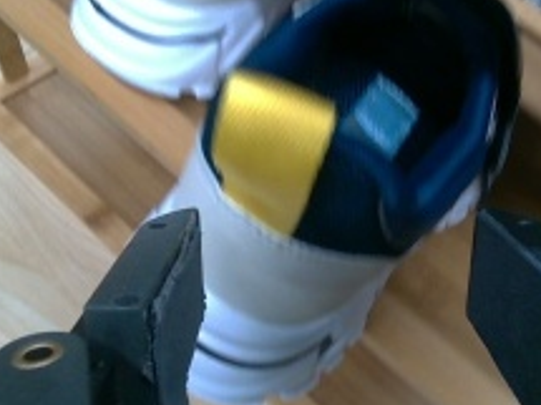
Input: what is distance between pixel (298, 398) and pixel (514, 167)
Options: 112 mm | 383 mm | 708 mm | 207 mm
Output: 207 mm
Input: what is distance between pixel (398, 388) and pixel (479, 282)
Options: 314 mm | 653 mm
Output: 314 mm
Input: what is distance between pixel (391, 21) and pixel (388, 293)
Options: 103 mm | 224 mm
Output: 103 mm
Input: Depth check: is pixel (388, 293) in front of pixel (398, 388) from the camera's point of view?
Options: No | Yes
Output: Yes
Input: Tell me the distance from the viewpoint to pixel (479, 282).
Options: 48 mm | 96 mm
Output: 96 mm
